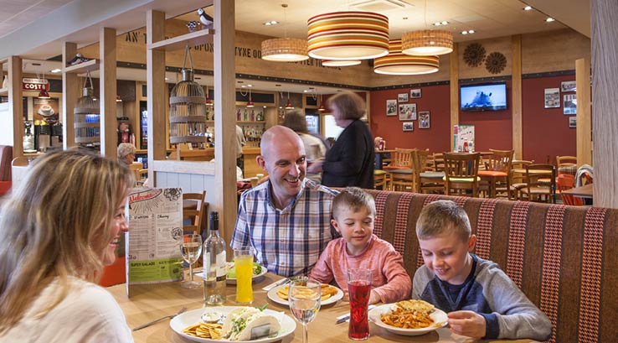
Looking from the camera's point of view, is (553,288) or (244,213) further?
(244,213)

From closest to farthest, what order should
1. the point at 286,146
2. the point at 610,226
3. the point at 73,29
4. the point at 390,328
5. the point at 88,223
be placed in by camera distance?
the point at 88,223 < the point at 390,328 < the point at 610,226 < the point at 286,146 < the point at 73,29

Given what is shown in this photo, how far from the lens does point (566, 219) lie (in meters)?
2.01

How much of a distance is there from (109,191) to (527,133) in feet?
39.1

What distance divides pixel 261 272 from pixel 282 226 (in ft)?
1.19

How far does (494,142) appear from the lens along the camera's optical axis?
12.2 meters

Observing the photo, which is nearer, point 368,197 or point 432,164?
point 368,197

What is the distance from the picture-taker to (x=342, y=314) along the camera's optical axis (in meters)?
1.64

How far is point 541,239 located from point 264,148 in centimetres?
126

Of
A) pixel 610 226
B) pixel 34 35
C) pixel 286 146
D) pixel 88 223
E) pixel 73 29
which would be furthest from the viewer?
pixel 34 35

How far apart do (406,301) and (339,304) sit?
24 cm

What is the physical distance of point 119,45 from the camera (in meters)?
8.89

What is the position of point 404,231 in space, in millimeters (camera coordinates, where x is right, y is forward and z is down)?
(451, 2463, 284)

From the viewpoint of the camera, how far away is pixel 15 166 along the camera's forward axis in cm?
669

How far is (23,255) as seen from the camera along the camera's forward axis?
97cm

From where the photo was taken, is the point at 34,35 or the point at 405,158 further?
the point at 405,158

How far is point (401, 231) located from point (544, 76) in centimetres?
1031

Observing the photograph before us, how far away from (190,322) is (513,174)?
842 cm

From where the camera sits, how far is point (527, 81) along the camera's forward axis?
11617 millimetres

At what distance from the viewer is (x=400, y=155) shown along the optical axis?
34.9ft

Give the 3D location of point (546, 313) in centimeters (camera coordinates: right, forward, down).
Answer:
(90, 199, 54)

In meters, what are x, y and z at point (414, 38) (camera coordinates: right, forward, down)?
(1.45, 7.22, -1.82)

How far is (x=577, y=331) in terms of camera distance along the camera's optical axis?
1.92 m
